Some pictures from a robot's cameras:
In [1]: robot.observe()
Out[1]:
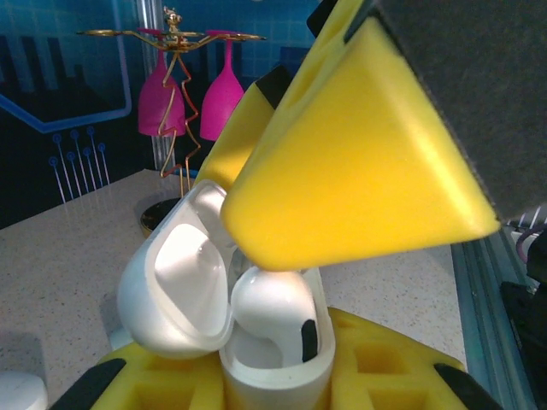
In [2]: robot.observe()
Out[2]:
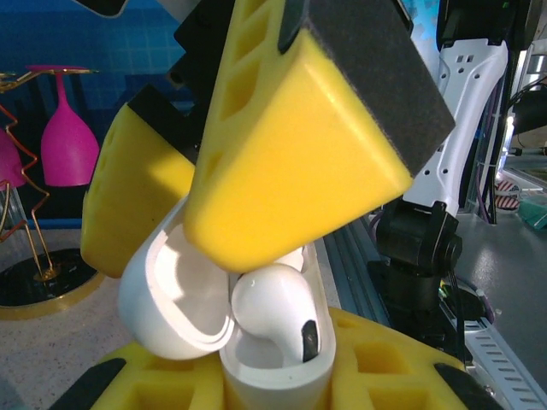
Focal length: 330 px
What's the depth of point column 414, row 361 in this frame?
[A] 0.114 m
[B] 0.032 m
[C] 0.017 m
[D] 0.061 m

D

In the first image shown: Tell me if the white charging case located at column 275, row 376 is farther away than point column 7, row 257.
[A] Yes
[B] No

B

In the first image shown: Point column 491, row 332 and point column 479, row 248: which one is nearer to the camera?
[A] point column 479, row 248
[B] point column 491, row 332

B

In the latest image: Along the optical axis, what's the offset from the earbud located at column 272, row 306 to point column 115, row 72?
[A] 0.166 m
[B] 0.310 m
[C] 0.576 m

C

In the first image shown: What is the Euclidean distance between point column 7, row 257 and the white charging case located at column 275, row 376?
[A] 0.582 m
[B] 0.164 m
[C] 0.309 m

A

